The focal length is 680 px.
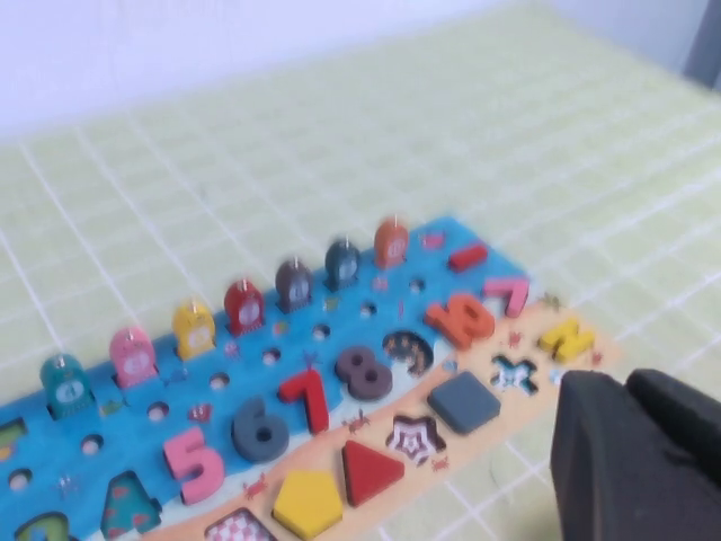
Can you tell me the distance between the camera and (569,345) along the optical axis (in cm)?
45.3

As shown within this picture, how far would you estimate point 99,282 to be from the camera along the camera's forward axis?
48.8 cm

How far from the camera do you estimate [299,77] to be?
2.418 ft

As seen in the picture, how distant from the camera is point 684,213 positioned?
1.913ft

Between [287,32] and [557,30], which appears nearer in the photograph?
[287,32]

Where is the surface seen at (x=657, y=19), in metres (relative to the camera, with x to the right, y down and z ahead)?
(0.463, -0.406, 1.085)

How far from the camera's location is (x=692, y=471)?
80mm

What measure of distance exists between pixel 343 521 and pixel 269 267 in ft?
0.690

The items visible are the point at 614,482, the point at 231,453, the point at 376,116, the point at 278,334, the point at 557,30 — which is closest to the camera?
the point at 614,482

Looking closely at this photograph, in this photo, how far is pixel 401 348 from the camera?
1.479 feet

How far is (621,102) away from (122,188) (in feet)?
1.672

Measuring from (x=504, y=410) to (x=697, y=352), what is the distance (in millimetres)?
150

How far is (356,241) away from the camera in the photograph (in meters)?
0.536

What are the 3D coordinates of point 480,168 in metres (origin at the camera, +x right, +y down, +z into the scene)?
(0.107, -0.099, 0.622)

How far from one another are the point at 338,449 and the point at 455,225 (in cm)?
23.0

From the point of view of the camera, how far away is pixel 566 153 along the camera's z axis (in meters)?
0.646

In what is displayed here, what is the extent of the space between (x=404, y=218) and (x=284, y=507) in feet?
0.907

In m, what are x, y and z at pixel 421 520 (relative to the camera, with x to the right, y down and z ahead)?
(0.032, 0.129, 0.365)

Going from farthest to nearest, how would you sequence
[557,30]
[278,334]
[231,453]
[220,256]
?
[557,30] > [220,256] > [278,334] > [231,453]

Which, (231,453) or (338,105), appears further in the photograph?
(338,105)

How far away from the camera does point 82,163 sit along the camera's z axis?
1.953 feet

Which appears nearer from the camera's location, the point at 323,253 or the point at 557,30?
the point at 323,253

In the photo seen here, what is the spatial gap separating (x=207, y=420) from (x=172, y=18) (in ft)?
1.380
